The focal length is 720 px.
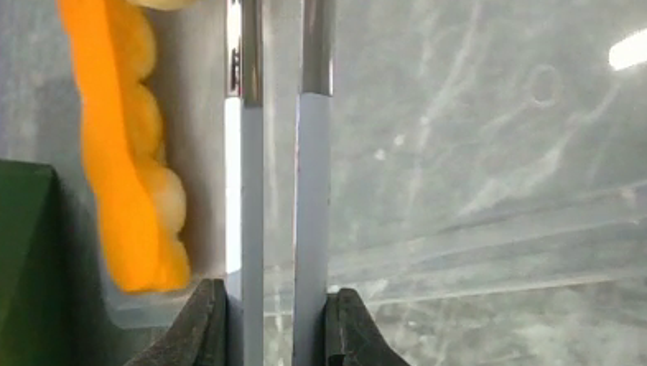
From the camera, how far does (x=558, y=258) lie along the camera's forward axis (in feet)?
0.624

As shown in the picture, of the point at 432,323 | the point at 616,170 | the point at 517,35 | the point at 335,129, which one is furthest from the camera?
the point at 335,129

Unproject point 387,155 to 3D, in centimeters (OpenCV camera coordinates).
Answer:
(2.2, -0.9, 24.5)

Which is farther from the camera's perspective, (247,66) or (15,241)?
(15,241)

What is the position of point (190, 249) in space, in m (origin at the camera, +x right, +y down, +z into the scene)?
(-0.069, 0.035, 0.368)

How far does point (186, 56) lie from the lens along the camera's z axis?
366mm

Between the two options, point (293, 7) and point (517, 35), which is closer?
point (517, 35)

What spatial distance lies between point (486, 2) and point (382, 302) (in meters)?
0.106

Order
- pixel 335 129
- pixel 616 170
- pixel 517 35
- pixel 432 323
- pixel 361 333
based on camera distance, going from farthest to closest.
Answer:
pixel 335 129 > pixel 432 323 > pixel 517 35 > pixel 616 170 > pixel 361 333

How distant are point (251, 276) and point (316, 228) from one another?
0.053ft

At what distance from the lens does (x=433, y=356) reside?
0.753 feet

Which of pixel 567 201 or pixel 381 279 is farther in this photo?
pixel 381 279

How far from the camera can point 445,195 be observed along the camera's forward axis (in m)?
0.224

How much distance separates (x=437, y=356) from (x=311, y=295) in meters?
0.117

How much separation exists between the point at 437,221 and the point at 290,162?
0.086 metres

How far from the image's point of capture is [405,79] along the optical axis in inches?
9.32

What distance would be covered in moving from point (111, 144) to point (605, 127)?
0.845 ft

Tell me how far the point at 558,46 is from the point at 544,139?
2.4 centimetres

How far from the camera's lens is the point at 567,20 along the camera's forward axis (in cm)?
18.7

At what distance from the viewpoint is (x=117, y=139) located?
1.181ft

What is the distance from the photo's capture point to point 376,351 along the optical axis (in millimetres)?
105

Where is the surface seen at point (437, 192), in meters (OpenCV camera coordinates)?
(0.036, 0.003, 0.227)

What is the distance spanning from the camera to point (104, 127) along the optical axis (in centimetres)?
36.9
